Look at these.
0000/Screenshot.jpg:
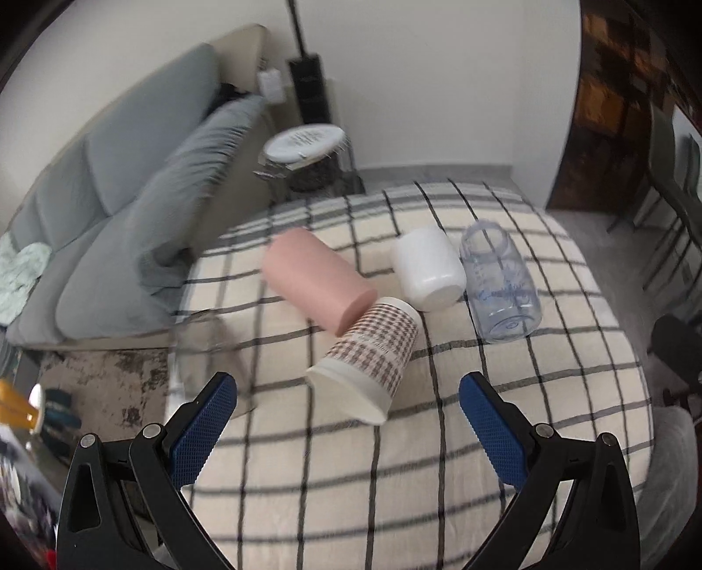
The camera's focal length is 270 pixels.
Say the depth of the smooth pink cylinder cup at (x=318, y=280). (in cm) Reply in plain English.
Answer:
Maybe 24.2 cm.
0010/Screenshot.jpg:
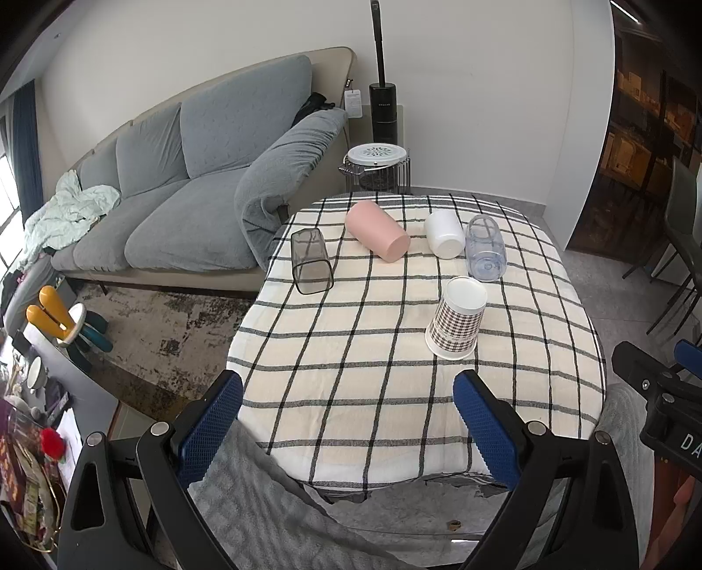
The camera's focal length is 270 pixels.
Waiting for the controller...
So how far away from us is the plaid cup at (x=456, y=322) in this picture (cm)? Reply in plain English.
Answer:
Approximately 28.8 cm.
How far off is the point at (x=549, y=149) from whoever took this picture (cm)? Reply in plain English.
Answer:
Roughly 100.5 cm from the viewpoint.
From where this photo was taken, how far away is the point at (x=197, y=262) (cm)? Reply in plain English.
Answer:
That's 79.2 cm.
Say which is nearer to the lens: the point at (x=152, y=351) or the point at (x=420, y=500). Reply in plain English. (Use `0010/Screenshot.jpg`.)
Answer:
The point at (x=420, y=500), it seems.
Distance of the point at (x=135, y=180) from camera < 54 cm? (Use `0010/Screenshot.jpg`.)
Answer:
no
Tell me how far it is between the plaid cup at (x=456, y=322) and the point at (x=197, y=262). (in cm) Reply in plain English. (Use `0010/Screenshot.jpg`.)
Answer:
Straight line: 81.4 cm.
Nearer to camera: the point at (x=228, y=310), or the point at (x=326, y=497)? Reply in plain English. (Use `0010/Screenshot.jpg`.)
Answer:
The closer one is the point at (x=326, y=497).
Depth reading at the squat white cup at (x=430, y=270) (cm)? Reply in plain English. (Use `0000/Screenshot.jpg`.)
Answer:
The depth is 23.6 cm.
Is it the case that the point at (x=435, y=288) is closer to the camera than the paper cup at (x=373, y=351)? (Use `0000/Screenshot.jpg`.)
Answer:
no
